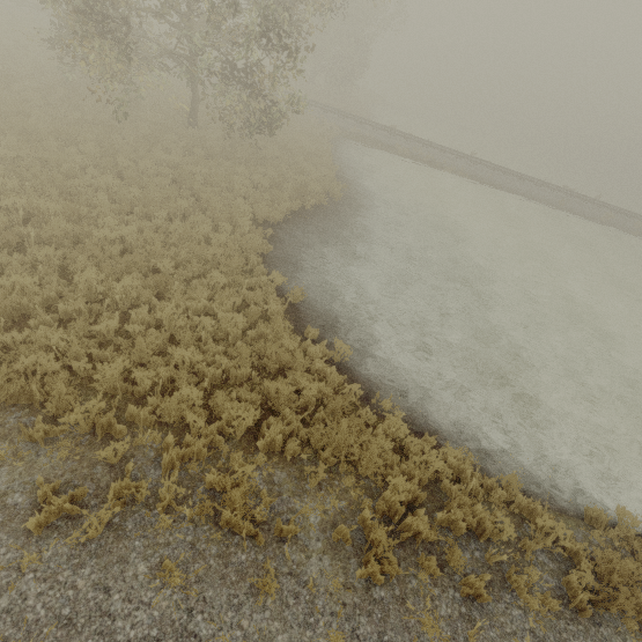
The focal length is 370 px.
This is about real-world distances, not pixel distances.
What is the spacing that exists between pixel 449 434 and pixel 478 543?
2309mm

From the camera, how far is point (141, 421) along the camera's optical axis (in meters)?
5.95

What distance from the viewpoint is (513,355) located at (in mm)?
11719

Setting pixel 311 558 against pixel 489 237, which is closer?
pixel 311 558

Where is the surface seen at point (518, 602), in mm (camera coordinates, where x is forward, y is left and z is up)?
(5652, -2980, -4235)

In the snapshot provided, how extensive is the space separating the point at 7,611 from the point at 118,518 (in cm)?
127

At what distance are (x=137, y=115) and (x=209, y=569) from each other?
19.0m

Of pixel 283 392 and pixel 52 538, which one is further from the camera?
pixel 283 392

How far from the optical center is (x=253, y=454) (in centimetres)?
630

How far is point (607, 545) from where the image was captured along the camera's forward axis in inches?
273

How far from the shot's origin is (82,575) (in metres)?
4.41

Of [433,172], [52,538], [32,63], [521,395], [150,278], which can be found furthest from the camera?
[433,172]

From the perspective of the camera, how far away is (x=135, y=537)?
4.85m

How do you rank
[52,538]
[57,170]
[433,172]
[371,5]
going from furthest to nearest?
[371,5] → [433,172] → [57,170] → [52,538]

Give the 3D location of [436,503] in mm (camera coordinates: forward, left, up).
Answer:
(6558, -2031, -3209)

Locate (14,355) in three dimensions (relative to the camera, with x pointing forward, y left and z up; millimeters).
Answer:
(6150, 5139, -578)

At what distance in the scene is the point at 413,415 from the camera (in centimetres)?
824

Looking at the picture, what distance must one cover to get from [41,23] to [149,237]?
93.7 feet

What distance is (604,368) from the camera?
42.3 feet

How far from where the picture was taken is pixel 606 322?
1603 centimetres

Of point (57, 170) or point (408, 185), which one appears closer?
point (57, 170)
